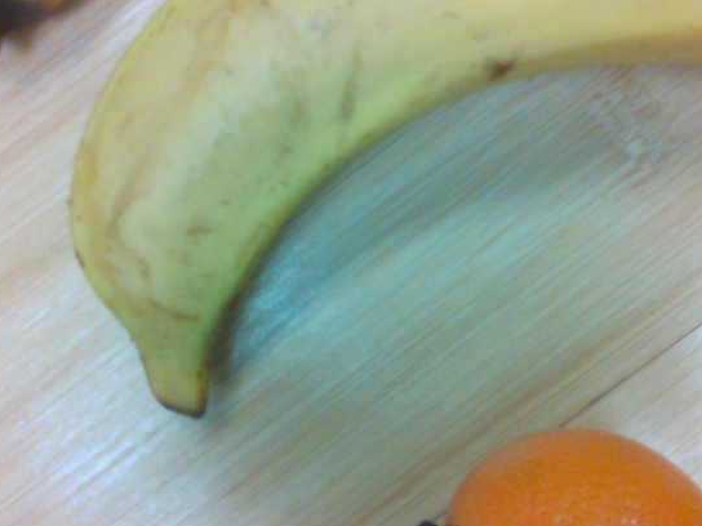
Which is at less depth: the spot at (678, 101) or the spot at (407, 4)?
The spot at (407, 4)
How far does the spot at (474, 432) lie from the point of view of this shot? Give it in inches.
Approximately 6.7 inches
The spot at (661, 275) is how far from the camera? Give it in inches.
Approximately 6.7 inches
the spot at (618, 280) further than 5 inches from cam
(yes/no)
Yes
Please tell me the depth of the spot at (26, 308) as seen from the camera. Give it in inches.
Approximately 6.6 inches
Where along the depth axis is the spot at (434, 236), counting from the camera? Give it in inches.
Approximately 6.7 inches
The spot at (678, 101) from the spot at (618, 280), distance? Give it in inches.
Approximately 1.7 inches
